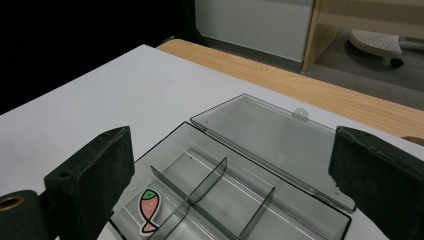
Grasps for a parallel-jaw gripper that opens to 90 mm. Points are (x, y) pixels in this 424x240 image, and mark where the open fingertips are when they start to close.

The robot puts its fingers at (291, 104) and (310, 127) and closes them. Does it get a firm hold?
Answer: No

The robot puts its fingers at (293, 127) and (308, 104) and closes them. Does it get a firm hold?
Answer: Yes

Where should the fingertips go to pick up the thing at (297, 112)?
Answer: [[280, 110], [322, 120]]

